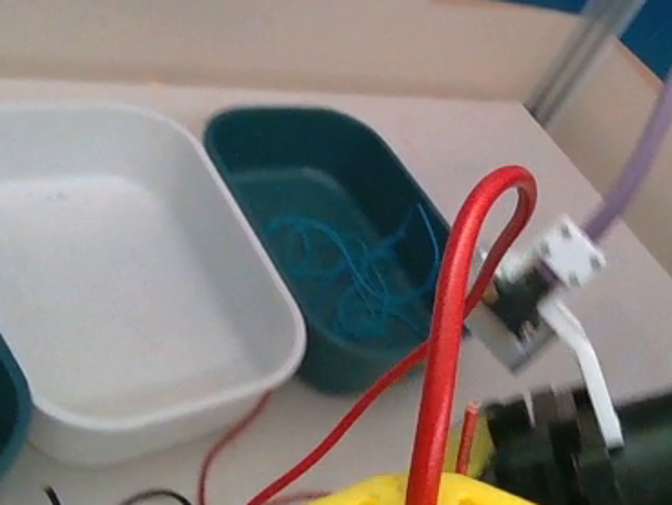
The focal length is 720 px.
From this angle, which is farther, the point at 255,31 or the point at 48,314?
the point at 255,31

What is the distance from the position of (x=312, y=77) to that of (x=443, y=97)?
19.6 cm

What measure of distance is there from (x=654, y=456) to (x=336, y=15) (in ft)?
1.88

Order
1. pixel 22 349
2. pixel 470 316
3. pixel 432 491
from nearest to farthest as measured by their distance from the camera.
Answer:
pixel 432 491 < pixel 470 316 < pixel 22 349

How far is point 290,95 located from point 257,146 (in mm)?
149

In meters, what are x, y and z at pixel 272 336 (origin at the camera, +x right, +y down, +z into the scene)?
(-0.040, 0.054, 0.466)

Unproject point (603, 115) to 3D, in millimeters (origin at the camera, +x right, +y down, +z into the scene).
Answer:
(346, -177, 895)

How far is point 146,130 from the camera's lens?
20.74 inches

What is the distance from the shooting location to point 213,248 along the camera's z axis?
50.9 cm

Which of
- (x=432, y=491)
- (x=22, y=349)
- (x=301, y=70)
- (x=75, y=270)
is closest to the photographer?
(x=432, y=491)

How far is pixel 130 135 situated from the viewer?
0.53 meters

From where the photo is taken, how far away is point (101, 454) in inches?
14.94

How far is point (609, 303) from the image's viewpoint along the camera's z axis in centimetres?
68.8

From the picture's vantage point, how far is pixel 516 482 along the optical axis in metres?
0.23

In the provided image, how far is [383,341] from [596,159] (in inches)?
20.36

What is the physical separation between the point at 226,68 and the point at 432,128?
23.6 cm

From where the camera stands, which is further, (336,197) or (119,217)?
(336,197)

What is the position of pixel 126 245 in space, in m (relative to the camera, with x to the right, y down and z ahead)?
(-0.144, -0.005, 0.514)

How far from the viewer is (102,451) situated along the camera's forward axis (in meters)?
0.37

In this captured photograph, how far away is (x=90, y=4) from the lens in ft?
1.93

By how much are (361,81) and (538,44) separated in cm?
25.0

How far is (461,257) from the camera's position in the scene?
87 millimetres
